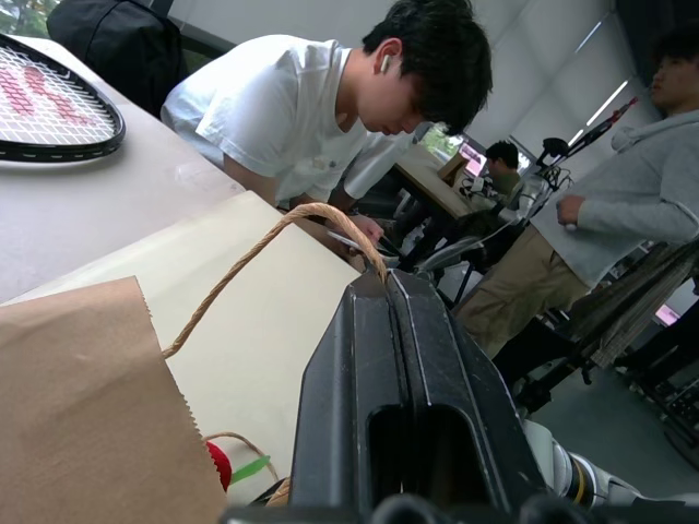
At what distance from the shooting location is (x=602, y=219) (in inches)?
47.57

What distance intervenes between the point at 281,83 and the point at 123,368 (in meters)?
0.704

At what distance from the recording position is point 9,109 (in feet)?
1.455

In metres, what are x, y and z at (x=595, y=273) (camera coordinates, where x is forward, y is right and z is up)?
(1.347, 0.771, -0.028)

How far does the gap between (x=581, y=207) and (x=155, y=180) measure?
1.169 metres

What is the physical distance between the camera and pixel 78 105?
1.767 feet

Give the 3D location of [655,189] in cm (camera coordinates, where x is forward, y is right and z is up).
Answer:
(115.8, 82.9, 20.6)

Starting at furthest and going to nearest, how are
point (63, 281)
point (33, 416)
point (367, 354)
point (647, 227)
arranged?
point (647, 227) > point (63, 281) > point (33, 416) > point (367, 354)

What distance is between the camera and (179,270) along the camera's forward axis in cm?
44.0

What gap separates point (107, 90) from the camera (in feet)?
2.148

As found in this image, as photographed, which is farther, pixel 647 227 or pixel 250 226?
pixel 647 227

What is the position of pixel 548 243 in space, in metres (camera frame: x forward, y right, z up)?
(1.364, 0.629, 0.066)

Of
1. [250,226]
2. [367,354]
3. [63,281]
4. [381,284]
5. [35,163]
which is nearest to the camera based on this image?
[367,354]

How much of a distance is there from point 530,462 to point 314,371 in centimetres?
3.4

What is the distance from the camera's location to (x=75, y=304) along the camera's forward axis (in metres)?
0.150

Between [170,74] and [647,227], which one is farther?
[647,227]

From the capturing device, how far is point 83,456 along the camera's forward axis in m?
0.121

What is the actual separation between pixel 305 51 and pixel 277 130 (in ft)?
0.487

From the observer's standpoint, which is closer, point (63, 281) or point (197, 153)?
point (63, 281)

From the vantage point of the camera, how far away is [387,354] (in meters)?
0.066

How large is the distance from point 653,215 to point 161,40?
1.261m

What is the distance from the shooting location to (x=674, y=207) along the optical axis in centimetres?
109.9

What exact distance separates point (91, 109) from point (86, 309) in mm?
516
